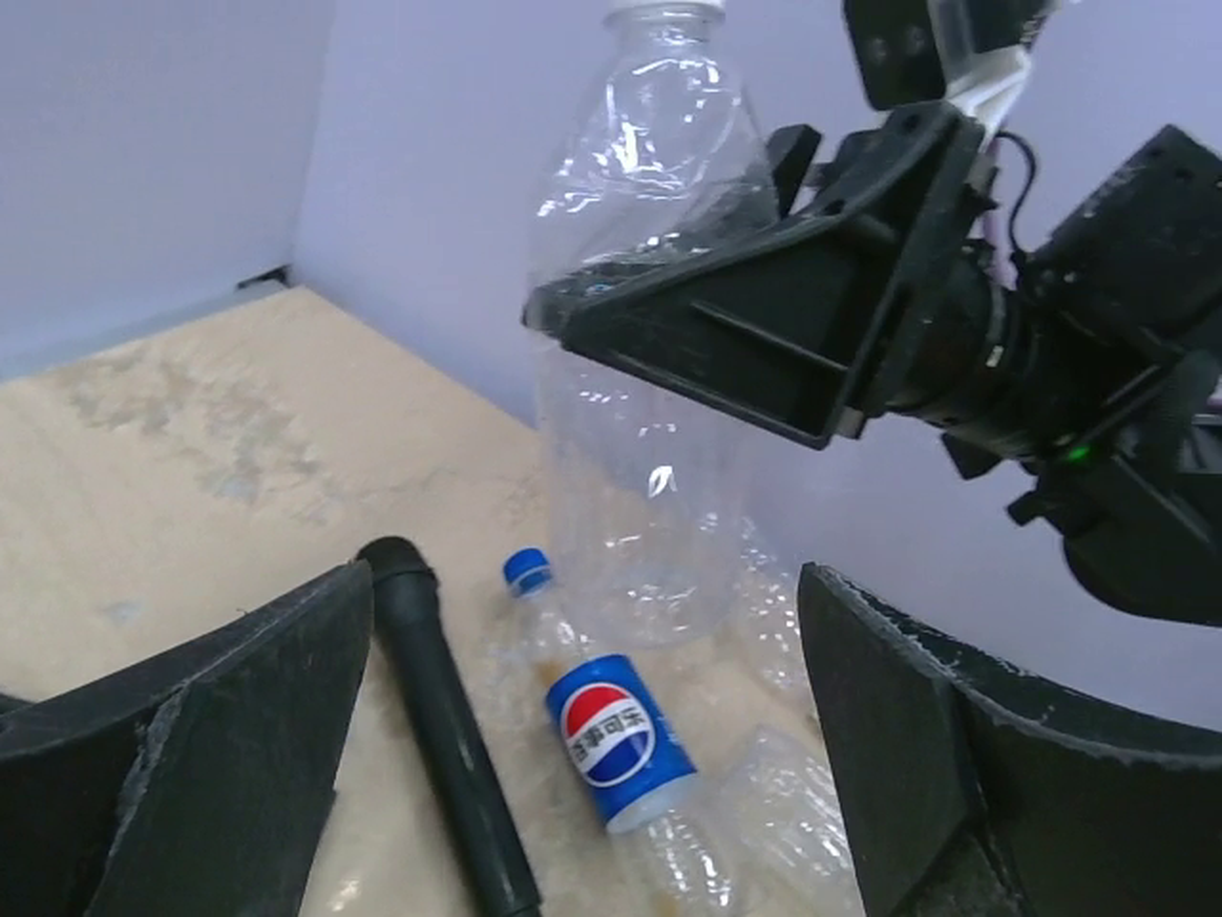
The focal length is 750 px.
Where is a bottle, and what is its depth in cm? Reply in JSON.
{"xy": [625, 753], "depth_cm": 37.9}
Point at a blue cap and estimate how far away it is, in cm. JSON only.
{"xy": [527, 572], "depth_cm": 46.4}
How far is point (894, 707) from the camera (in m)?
0.098
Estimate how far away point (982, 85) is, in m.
0.230
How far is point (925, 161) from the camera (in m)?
0.203
